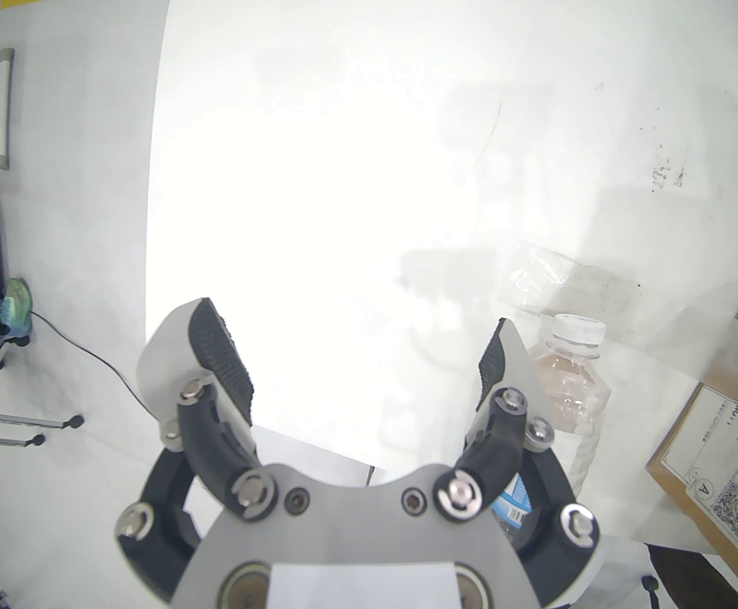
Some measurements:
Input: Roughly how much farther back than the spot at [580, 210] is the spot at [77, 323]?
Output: 93.9 centimeters
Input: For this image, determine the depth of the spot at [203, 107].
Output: 22.1 centimeters
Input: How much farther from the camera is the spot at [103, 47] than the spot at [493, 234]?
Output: 67.0 centimeters
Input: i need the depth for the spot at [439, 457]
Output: 25.9 centimeters
